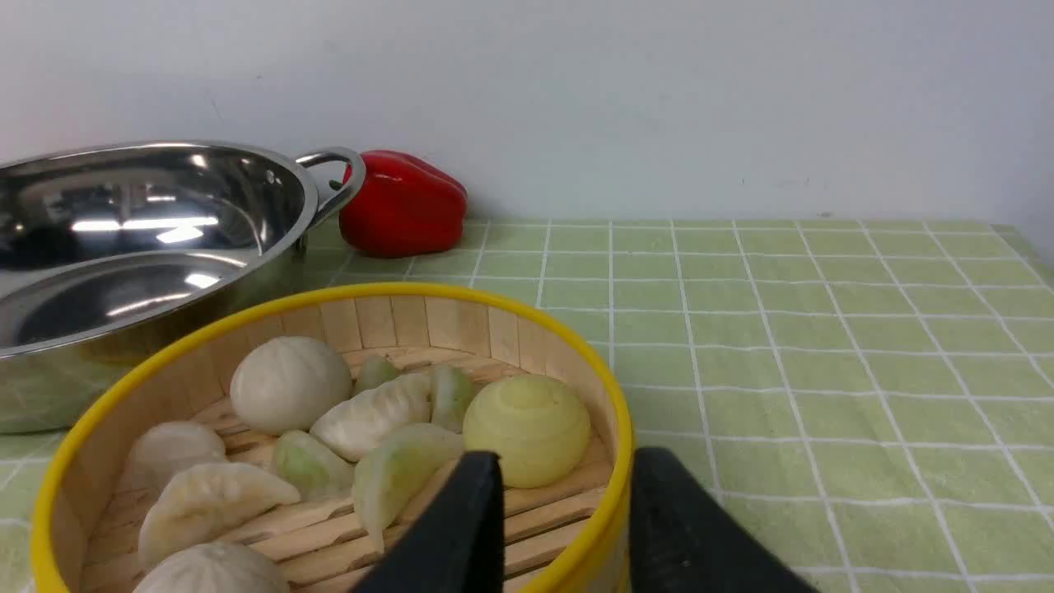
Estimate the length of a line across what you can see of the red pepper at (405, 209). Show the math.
Actual size ~ 7.4 cm
Opposite edges: (388, 257), (423, 161)
Size in the image = sqrt((423 - 388)**2 + (257 - 161)**2) = 102 px
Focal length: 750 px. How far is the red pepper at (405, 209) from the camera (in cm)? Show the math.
Depth = focal length * actual size / size in the image = 750 * 7.4 / 102 = 54.4 cm
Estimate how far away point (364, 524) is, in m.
0.301
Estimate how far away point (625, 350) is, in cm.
44.5
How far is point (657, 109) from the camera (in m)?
0.550
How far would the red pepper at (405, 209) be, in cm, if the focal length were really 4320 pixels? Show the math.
Depth = focal length * actual size / size in the image = 4320 * 7.4 / 102 = 313.4 cm
